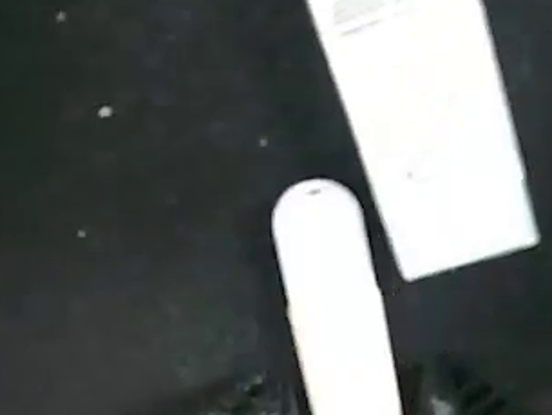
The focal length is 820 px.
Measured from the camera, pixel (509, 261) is 4 inches away.
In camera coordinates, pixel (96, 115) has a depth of 4 inches.
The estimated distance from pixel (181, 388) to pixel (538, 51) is 3 inches.
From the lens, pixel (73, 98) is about 4 inches away.
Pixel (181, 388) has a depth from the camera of 5 inches.
